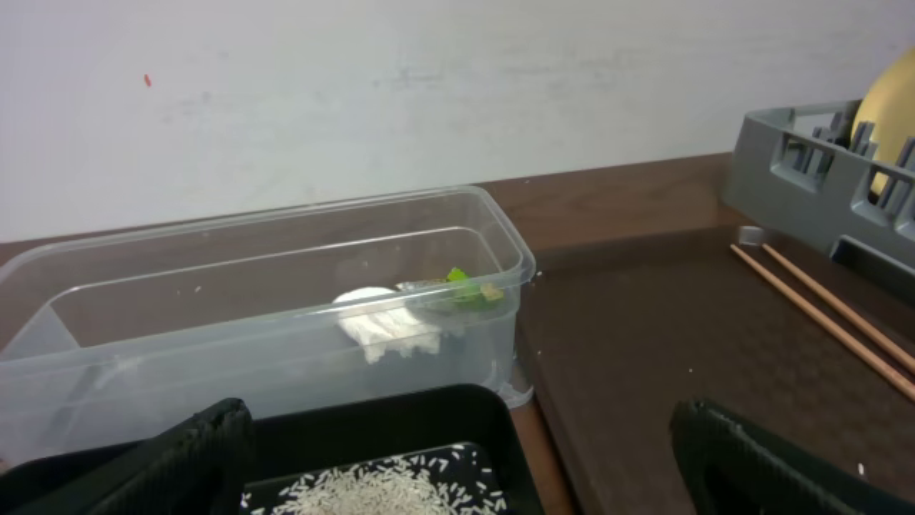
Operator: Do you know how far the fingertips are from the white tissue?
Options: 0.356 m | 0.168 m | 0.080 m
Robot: 0.168 m
